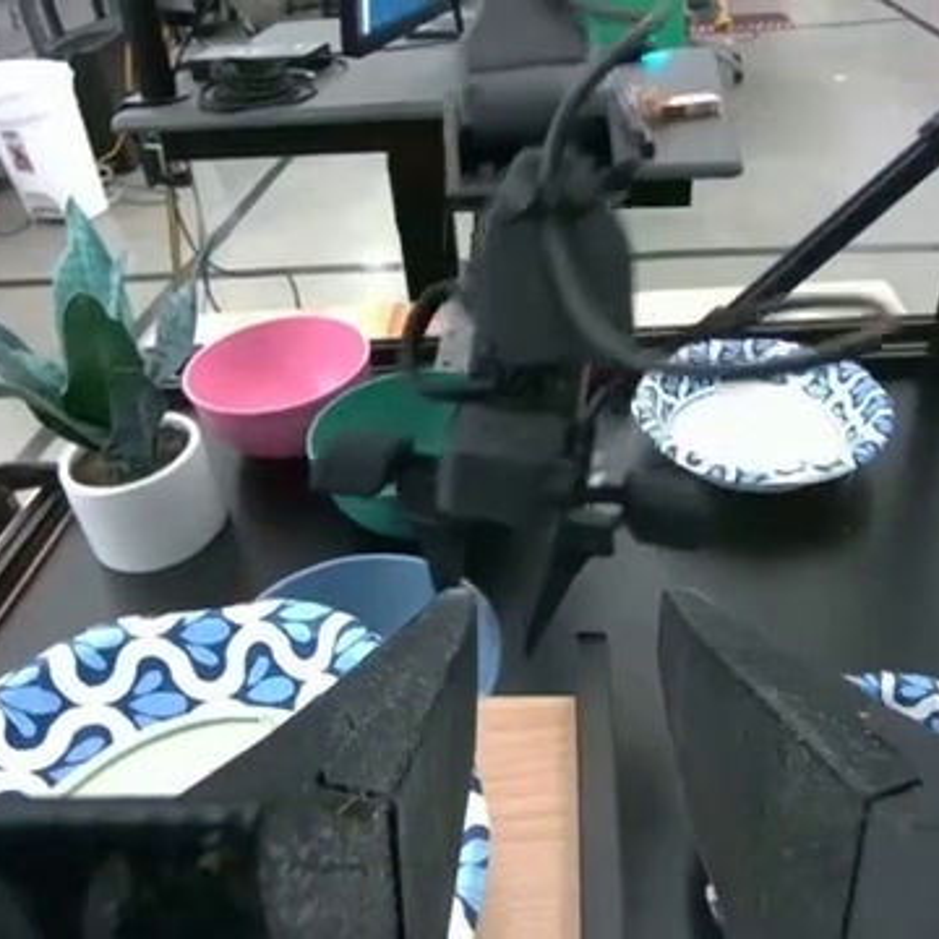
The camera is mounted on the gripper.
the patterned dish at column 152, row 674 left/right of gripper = left
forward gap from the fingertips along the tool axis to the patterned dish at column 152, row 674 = 6.0in
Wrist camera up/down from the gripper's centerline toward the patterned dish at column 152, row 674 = down
